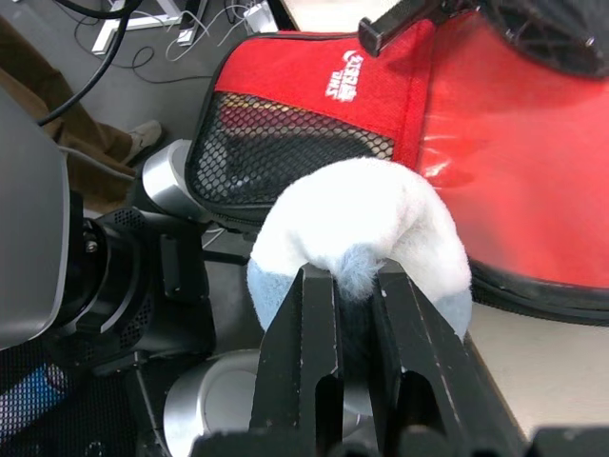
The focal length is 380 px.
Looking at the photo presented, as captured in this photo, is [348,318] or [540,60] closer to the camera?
[348,318]

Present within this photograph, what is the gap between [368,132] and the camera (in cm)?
17.5

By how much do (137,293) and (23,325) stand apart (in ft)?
0.288

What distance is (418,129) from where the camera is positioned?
0.171 meters

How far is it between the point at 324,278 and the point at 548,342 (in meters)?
0.130

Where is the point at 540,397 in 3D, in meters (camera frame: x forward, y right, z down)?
(0.155, 0.100, 0.071)

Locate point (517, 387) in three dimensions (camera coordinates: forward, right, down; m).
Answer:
(0.159, 0.093, 0.068)

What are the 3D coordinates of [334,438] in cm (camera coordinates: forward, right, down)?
(6.3, 0.6, 3.6)

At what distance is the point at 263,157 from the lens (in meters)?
0.191

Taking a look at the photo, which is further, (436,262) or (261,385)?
(436,262)

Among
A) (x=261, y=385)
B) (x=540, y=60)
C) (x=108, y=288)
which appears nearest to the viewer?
(x=261, y=385)

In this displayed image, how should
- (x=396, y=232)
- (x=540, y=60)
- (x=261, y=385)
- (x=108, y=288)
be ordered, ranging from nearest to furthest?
(x=261, y=385), (x=396, y=232), (x=540, y=60), (x=108, y=288)

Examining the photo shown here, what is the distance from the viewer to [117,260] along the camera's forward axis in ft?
0.833

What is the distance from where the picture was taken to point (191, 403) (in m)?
0.273

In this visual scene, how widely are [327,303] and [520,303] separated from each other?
11.0 centimetres

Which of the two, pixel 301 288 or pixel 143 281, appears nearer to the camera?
pixel 301 288

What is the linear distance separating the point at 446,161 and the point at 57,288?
199 millimetres

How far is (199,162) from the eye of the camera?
0.679ft

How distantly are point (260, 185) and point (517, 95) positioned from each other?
125mm

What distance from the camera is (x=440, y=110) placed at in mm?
175

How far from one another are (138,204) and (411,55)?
1.028 feet

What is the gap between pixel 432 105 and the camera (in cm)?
17.6

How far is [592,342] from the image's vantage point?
15.0 cm
